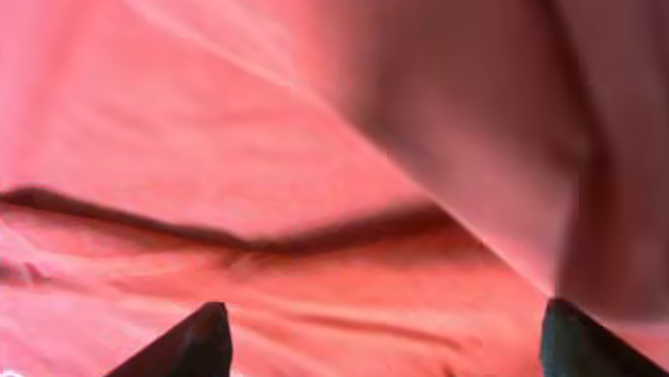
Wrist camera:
Find the depth of the surface at (323,250).
a: 25.0 centimetres
b: 16.9 centimetres
-> b
How far do you reckon the surface at (96,317) is from the surface at (323,250)?
a: 6.9 centimetres
b: 11.0 centimetres
-> b
What depth would a depth sensor at the camera report for the surface at (96,317)?
a: 13.4 centimetres
b: 21.5 centimetres
-> b
I'd like the distance from the camera to the surface at (483,50).
a: 12.3 centimetres
b: 22.9 centimetres
c: 42.6 centimetres
-> a
